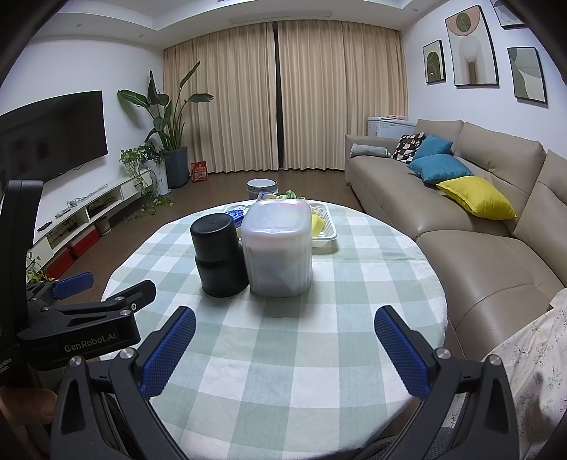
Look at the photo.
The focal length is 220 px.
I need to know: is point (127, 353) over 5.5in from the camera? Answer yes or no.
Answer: No.
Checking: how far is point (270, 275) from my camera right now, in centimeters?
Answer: 30.3cm.
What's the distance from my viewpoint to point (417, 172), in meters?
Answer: 1.195m.
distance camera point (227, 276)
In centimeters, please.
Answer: 32.2cm.
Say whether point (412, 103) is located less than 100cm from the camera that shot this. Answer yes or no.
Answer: No.
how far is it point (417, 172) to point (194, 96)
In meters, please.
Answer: 2.473m.
